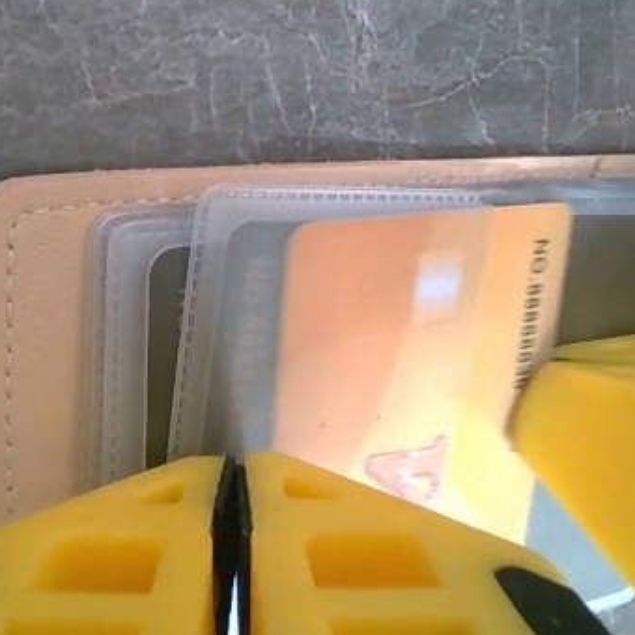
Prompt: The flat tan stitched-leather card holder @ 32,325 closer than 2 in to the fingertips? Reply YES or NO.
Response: YES

